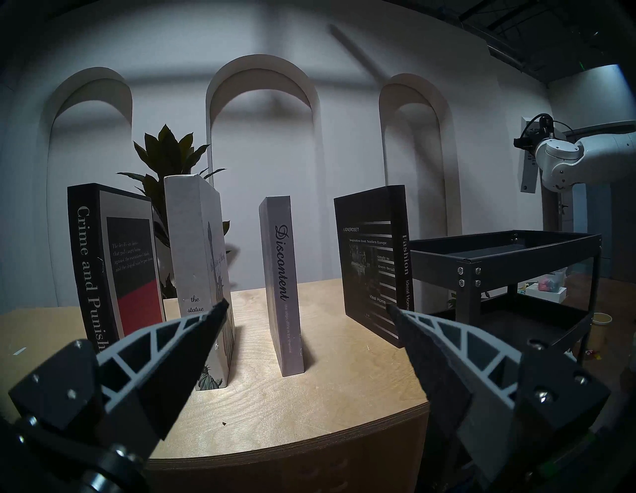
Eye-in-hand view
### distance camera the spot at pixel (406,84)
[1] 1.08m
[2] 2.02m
2

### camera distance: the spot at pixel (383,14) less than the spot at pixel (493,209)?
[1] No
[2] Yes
2

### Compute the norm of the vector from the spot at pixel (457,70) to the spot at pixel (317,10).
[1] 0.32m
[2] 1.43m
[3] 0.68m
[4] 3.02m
2

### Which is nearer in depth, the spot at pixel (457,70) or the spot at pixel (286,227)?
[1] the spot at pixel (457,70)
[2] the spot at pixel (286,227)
2

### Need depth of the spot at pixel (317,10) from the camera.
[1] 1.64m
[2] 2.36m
1

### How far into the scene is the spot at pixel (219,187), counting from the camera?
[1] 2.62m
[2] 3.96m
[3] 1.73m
3

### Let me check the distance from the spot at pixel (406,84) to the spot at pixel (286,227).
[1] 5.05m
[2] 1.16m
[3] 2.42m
3

